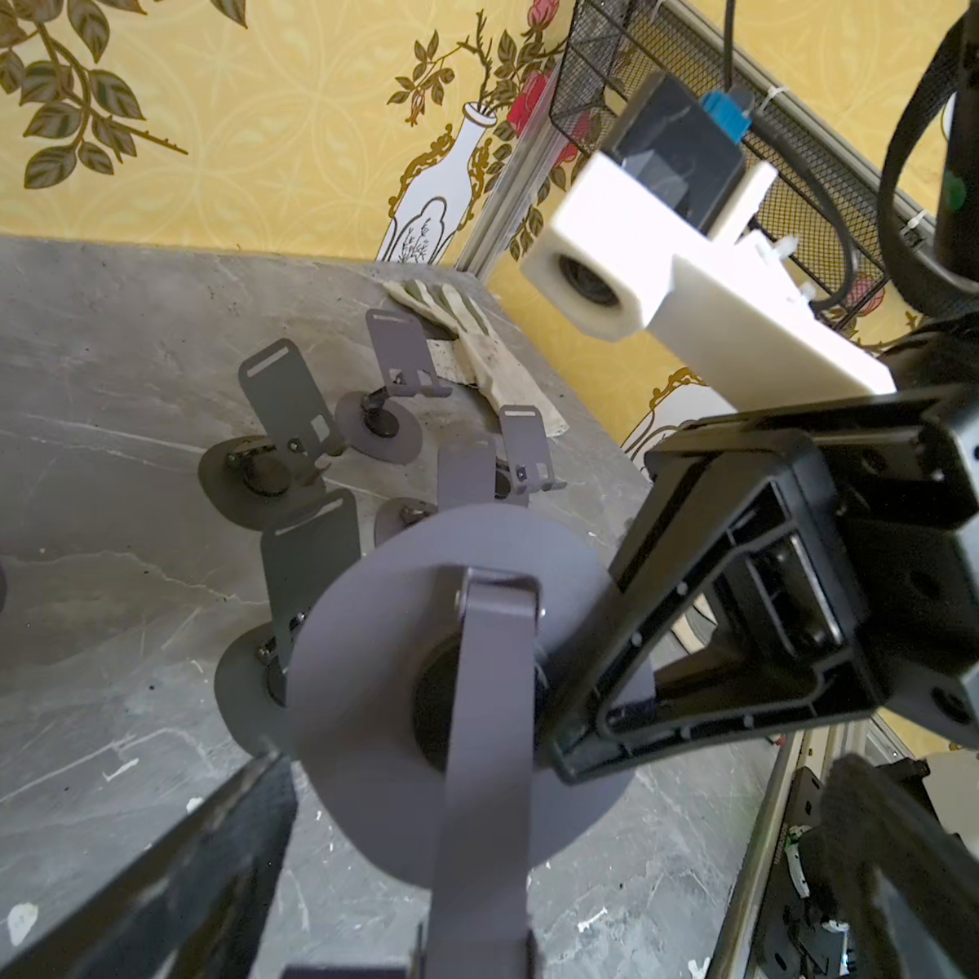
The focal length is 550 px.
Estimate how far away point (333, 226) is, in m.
0.65
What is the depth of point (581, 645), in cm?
13.1
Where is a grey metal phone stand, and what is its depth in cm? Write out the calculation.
Location: (259, 474)
Endpoints: (198, 474), (325, 404)
Span in the image = √((325 - 198)² + (474 - 404)²) = 145 px
True span ≈ 10.1 cm
Depth = focal length · true span / span in the image = 550 · 10.1 / 145 = 38.3 cm
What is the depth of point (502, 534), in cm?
12.6
